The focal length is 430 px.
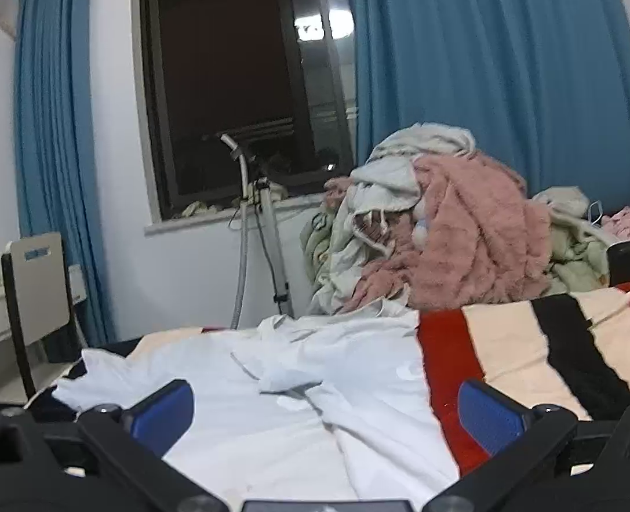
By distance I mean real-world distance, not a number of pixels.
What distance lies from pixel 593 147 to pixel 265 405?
1815mm

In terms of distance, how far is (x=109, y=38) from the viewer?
1.743m

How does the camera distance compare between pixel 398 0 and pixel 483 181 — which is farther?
pixel 398 0

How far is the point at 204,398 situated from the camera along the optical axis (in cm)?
53.9

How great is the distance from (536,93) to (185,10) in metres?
1.658

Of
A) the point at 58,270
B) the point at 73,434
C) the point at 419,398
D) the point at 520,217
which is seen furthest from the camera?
the point at 58,270

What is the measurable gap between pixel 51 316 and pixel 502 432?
1563 millimetres

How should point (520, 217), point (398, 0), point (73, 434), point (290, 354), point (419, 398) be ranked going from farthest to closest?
point (398, 0) > point (520, 217) > point (290, 354) > point (419, 398) > point (73, 434)

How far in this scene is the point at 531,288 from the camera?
45.61 inches

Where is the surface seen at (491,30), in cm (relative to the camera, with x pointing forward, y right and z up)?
(155.4, 74.1, 98.0)

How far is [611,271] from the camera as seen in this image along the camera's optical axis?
1049mm

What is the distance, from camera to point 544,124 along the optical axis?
158.5 centimetres

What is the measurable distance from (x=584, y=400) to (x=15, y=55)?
2.580 metres

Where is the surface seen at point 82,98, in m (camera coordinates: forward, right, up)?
(1.737, -1.103, 0.762)

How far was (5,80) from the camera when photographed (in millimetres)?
1631

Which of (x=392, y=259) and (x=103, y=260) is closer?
(x=392, y=259)

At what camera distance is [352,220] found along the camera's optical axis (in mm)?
1301

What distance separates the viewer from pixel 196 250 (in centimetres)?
185.3

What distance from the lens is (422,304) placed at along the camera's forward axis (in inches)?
45.24

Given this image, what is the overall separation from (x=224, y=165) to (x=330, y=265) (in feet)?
2.757

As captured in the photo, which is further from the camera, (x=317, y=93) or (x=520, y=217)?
(x=317, y=93)

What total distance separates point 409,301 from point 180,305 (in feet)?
3.701

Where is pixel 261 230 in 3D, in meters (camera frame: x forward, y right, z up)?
(1.579, -0.198, 0.095)
